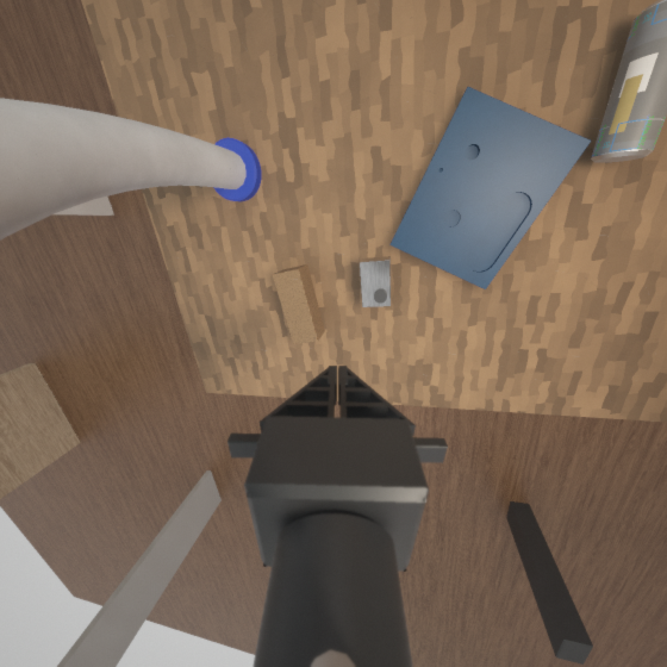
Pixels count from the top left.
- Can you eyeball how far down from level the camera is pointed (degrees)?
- Approx. 64 deg
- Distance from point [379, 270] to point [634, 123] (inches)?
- Approx. 12.5 inches
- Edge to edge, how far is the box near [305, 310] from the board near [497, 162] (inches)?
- Approx. 5.9 inches
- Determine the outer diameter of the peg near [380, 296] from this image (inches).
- Approx. 0.8 inches
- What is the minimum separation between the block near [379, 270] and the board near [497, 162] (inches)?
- Approx. 0.7 inches
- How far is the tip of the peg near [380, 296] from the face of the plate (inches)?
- Approx. 0.5 inches
